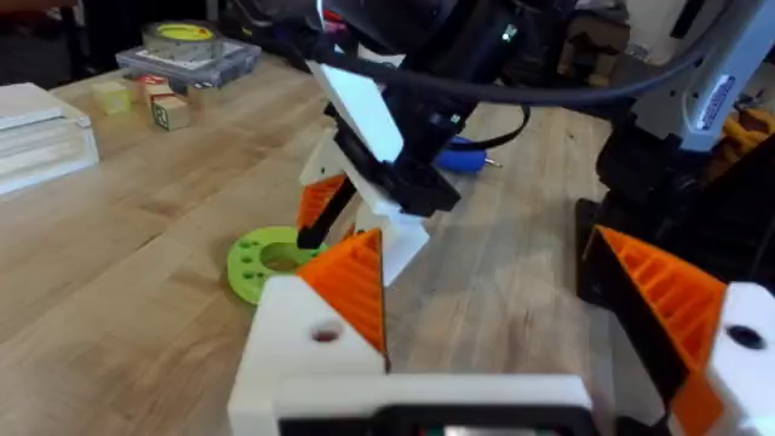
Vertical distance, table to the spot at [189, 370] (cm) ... 0.0
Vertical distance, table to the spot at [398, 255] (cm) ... 9.2
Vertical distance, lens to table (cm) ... 27.9
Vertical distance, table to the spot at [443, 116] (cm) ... 17.5
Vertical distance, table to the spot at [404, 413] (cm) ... 20.7
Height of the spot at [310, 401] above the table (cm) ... 20.2
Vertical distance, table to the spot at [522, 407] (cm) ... 21.1
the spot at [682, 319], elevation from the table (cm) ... 20.0
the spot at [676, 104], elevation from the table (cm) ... 18.3
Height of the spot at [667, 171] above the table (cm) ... 13.0
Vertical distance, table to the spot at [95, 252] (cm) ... 0.0
